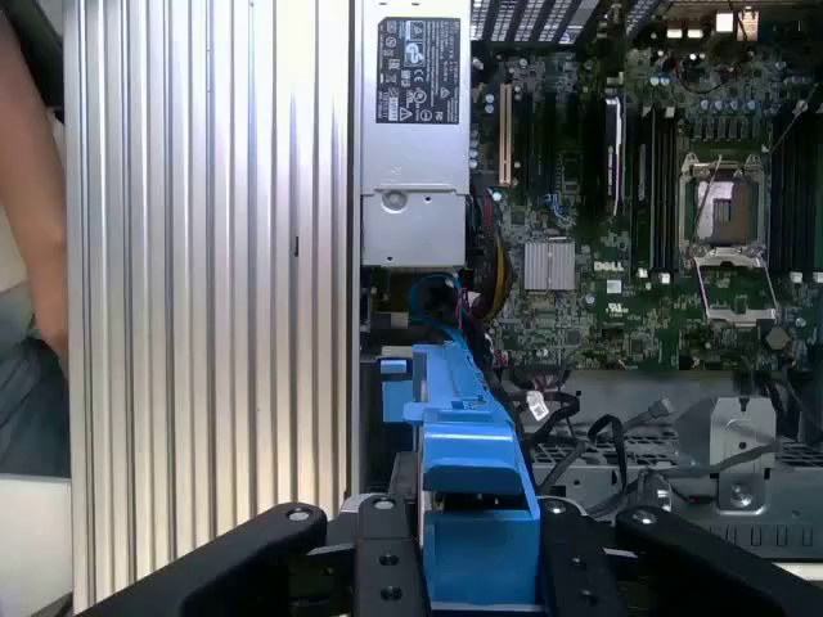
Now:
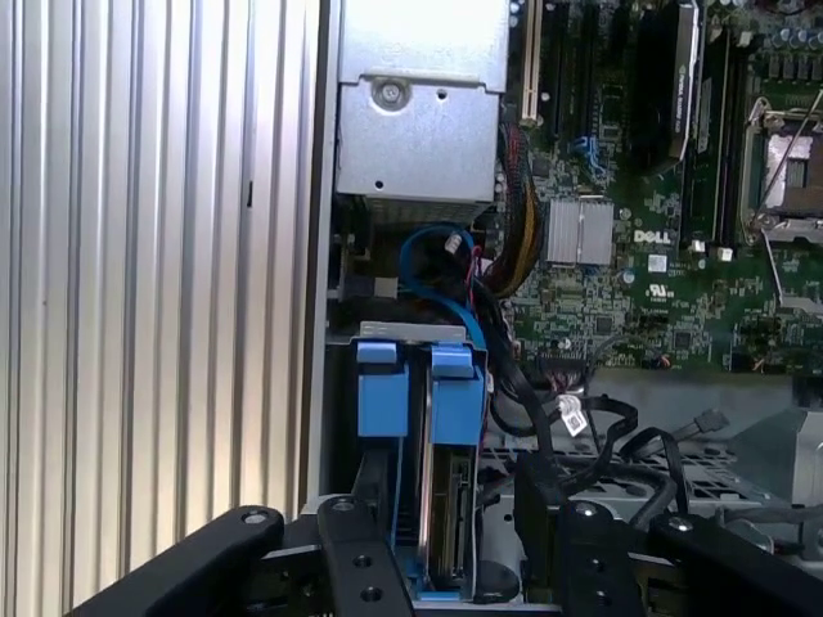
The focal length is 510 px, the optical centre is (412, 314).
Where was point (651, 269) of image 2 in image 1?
[609, 291]
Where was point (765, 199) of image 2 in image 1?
[698, 232]
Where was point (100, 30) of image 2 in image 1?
[183, 132]
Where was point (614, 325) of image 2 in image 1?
[581, 336]
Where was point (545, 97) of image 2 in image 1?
[517, 164]
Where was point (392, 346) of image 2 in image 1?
[404, 362]
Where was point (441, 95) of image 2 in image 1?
[427, 198]
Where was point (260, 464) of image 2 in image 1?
[312, 453]
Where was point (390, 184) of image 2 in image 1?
[397, 258]
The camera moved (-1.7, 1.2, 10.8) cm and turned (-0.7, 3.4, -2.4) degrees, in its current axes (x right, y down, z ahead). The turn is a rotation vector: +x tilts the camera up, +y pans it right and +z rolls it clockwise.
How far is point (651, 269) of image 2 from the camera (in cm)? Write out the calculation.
Same point in image 1: (609, 291)
Lens distortion: small
Without the rotation = (609, 291) rotated by (0.7, -3.4, 2.4) degrees = (576, 293)
Shift in x = 576 - 651 = -75 px
Pixels from centre = 576 - 412 = 164 px
Depth = (focal length * move right - pixels from centre * move ahead) / shift = (510 * (-1.7) - 164 * 10.8) / (-75) = (-867 - 1771.2) / (-75) = -2638.2 / (-75) = 35.2 cm
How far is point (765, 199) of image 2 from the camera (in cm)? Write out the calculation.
Same point in image 1: (698, 232)
Lens distortion: small
Without the rotation = (698, 232) rotated by (0.7, -3.4, 2.4) degrees = (663, 239)
Shift in x = 663 - 765 = -102 px
Pixels from centre = 663 - 412 = 251 px
Depth = (focal length * move right - pixels from centre * move ahead) / shift = (510 * (-1.7) - 251 * 10.8) / (-102) = (-867 - 2710.8) / (-102) = -3577.8 / (-102) = 35.1 cm
